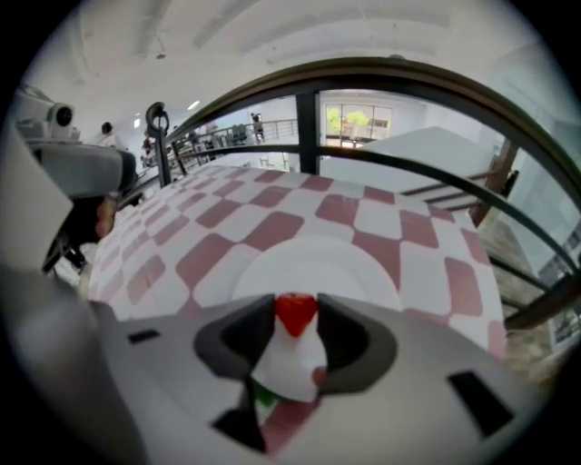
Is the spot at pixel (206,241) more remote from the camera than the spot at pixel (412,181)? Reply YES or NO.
NO.
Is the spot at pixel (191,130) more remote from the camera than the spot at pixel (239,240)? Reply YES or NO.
YES.
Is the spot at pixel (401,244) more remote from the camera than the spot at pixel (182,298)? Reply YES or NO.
YES.
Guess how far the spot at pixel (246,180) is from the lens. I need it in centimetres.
About 36.2 cm.
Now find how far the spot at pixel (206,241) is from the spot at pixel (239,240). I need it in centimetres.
About 6.0 cm.
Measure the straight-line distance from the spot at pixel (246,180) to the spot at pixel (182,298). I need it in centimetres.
About 32.3 cm.
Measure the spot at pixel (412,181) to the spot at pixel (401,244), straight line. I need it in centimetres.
About 182.1 cm.
